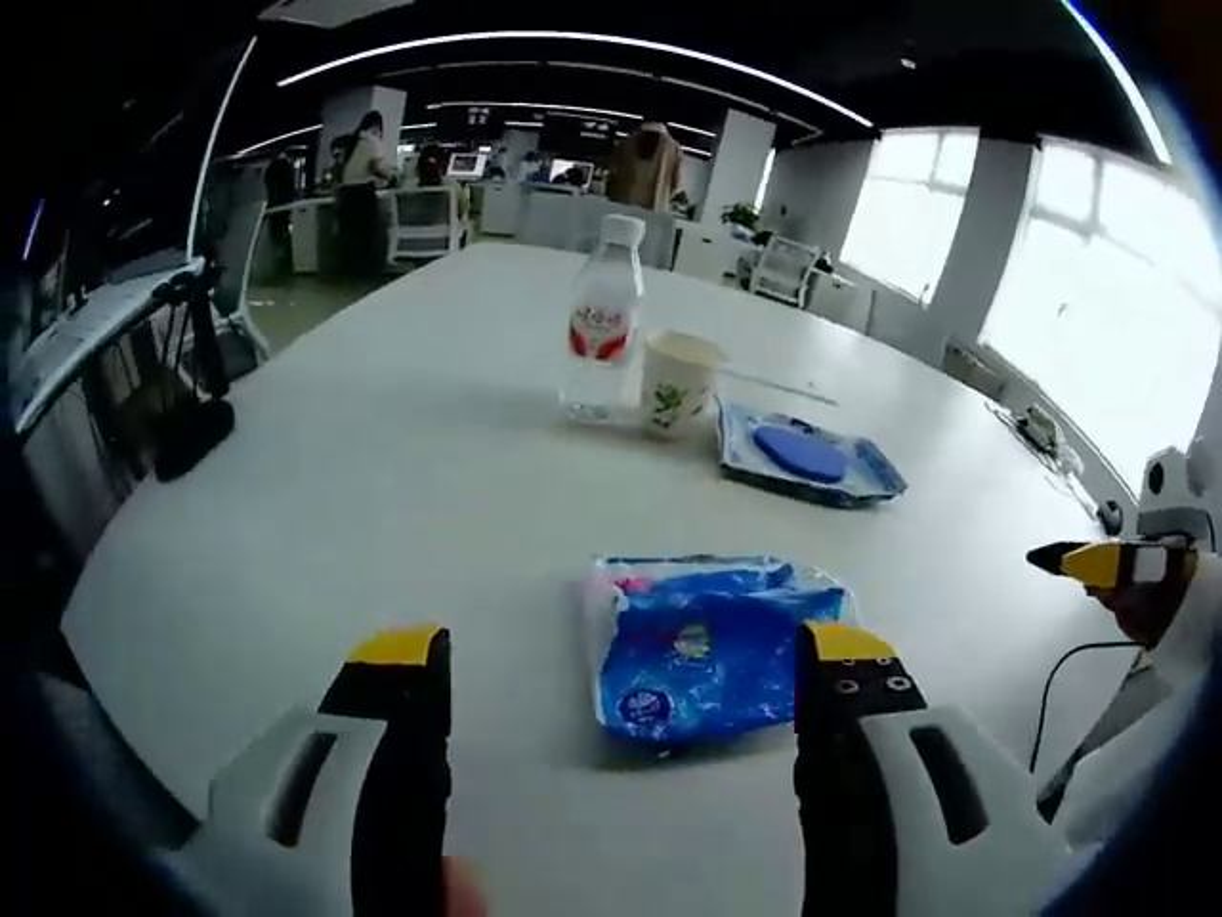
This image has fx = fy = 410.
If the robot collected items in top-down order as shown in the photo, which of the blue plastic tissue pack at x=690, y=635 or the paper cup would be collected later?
The blue plastic tissue pack
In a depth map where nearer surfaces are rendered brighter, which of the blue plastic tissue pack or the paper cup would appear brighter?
The blue plastic tissue pack
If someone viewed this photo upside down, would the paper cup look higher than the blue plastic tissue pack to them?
No
